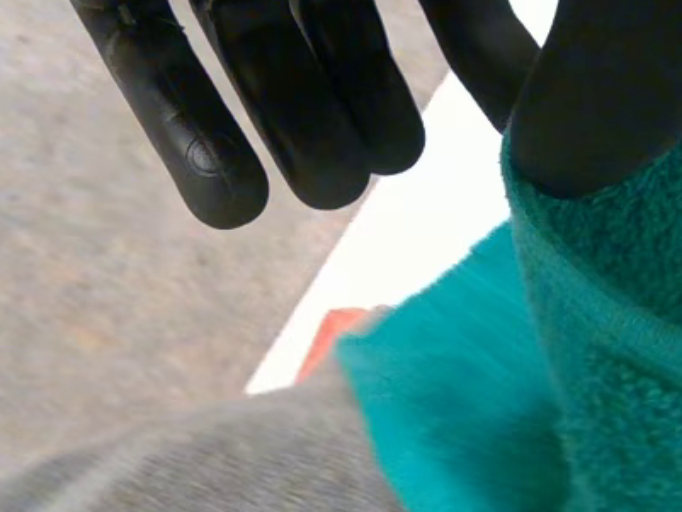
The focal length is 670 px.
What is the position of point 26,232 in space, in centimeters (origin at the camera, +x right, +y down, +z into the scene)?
(-25.3, -2.0, 56.3)

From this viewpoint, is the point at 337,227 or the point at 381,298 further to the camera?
the point at 337,227

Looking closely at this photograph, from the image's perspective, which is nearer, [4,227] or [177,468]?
[177,468]

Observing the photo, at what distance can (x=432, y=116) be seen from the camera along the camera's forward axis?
64.0cm

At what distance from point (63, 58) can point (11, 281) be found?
0.185 m

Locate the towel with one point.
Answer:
(454, 397)

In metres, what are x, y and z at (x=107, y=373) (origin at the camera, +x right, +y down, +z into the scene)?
(-0.198, 0.100, 0.599)

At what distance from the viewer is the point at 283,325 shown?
25.45 inches

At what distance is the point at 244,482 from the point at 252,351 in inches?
15.97

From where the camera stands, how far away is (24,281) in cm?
56.7

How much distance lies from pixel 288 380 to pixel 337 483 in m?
0.344

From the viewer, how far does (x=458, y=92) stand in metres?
0.618

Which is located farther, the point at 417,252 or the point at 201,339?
the point at 201,339

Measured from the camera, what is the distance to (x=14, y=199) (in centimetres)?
55.7

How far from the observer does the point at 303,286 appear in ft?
2.128

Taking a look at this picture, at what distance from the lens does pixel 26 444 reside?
58.4cm

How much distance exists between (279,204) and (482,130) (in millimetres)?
208

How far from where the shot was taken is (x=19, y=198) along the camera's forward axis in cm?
55.8
